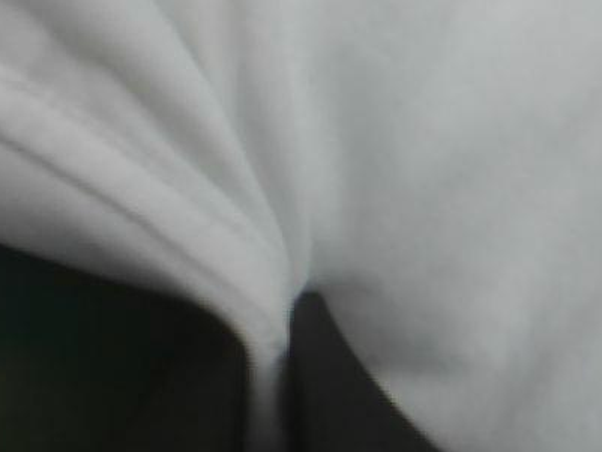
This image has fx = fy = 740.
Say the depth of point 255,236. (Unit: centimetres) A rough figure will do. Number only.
11

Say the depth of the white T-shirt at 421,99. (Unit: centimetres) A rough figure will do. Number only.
12

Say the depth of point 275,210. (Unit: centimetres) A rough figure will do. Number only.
11

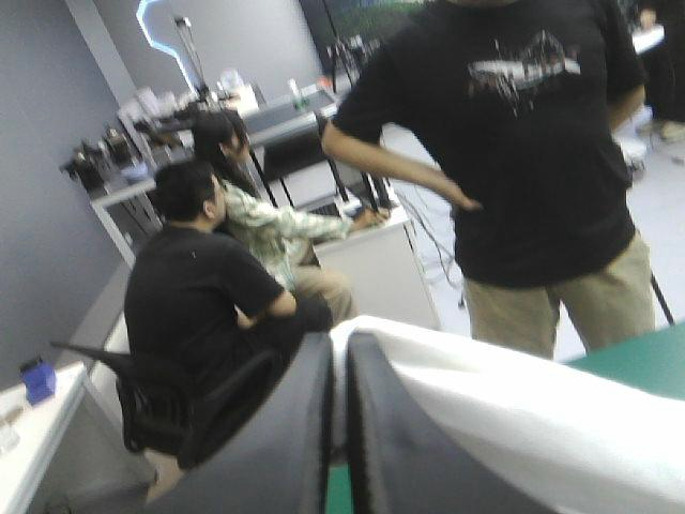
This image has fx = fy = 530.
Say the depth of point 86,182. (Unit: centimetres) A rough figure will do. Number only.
285

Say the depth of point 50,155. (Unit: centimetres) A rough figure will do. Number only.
398

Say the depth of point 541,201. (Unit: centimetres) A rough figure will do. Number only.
101

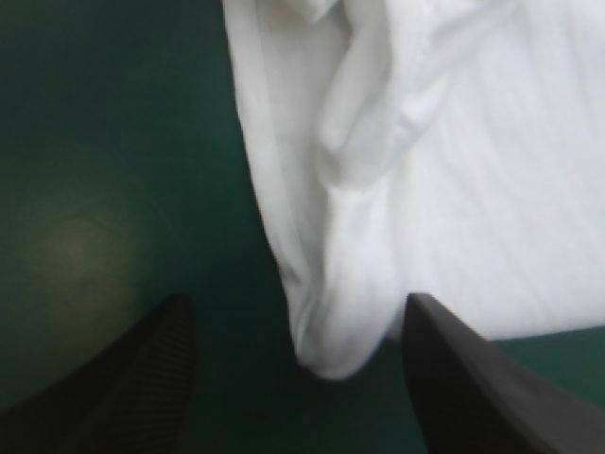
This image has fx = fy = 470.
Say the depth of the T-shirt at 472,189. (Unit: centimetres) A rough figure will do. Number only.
13

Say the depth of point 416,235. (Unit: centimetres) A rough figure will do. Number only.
13

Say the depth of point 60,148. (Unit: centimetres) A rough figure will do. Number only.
13

